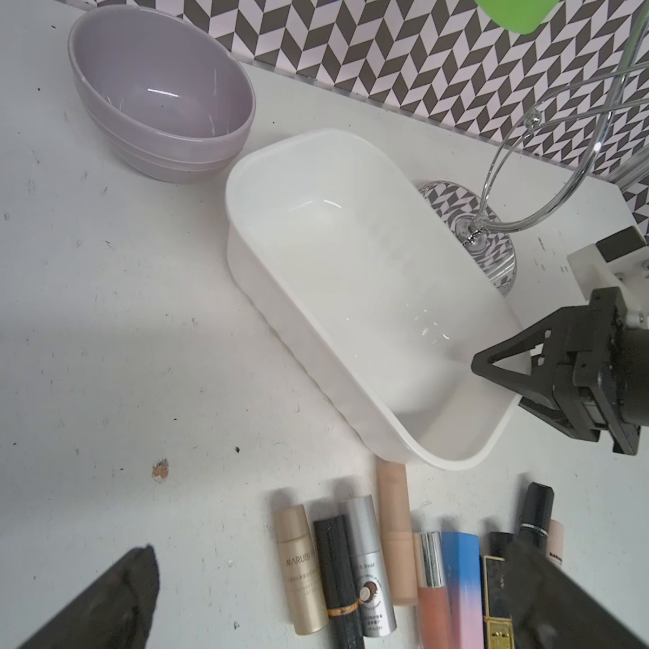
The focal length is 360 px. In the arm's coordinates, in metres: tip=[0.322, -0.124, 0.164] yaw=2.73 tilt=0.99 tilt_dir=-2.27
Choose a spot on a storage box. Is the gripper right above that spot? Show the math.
Storage box: pixel (330, 137)
Where the gripper would land: (215, 547)
Error right in the image ≈ 0.050 m
Error up in the image ≈ 0.287 m
Image right, in the arm's axes = (cos(yaw), sin(yaw)) = (cos(2.73), sin(2.73)) = (-0.916, 0.400)
Image up, in the arm's axes = (-sin(yaw), cos(yaw)) = (-0.400, -0.916)
Move = error right × image right + error up × image up = 0.050 × (-0.916, 0.400) + 0.287 × (-0.400, -0.916) = (-0.161, -0.243) m
Goal = tip + move = (0.322, -0.124) + (-0.161, -0.243) = (0.161, -0.367) m
Distance to move = √((-0.161)² + (-0.243)²) = 0.291 m
Lined up (within 0.02 m)? 0.291 ≥ 0.02, so no
